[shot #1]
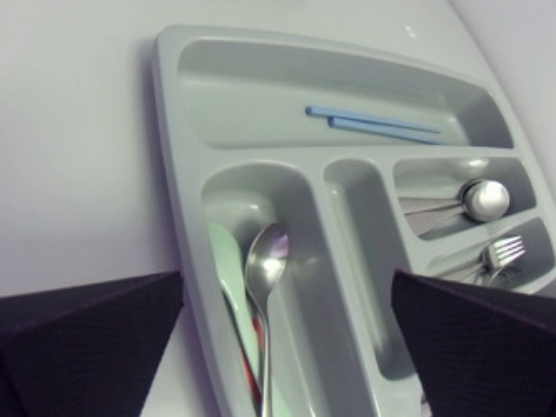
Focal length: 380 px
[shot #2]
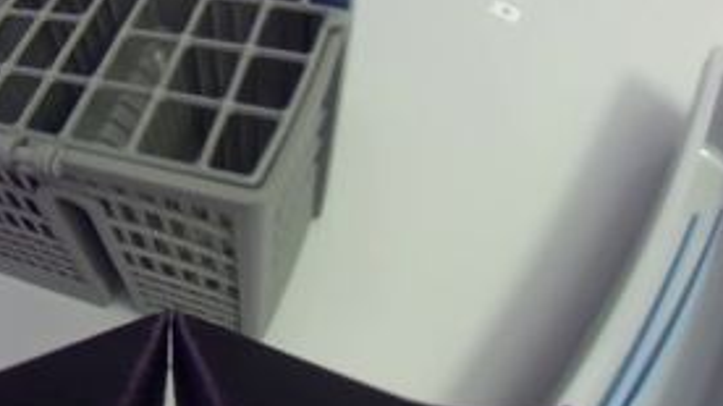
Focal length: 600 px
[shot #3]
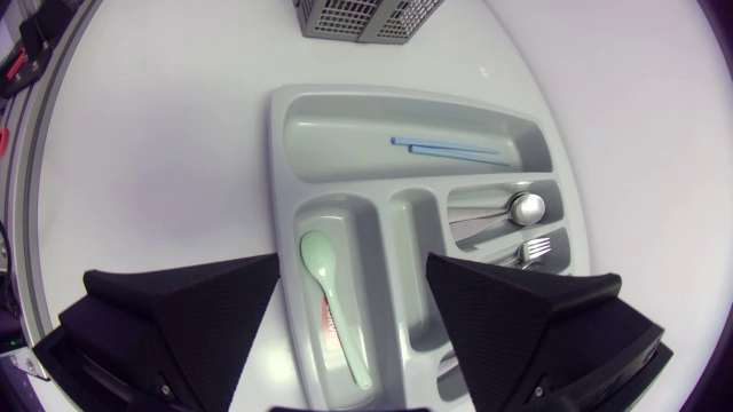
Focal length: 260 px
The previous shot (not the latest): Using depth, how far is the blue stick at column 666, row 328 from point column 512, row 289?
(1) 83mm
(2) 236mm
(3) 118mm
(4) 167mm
1
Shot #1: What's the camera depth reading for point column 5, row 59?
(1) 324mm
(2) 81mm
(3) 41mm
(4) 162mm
4
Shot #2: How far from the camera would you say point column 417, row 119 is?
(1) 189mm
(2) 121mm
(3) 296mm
3
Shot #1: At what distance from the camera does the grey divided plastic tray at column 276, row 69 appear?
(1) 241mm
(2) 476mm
1
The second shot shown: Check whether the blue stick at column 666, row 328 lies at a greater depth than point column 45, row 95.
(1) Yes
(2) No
1
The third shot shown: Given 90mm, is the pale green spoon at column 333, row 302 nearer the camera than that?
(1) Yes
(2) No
2
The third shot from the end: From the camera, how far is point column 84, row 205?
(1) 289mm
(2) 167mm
2
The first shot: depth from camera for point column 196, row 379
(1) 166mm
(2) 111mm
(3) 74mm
1
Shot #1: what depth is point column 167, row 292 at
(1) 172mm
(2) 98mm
2
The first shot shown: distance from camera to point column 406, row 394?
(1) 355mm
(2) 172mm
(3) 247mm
2
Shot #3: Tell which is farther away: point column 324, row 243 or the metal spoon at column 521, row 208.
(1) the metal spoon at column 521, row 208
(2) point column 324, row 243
1
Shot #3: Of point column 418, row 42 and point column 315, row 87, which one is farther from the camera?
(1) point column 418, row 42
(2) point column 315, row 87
1
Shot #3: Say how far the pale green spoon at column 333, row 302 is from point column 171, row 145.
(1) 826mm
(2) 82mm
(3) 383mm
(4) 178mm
4
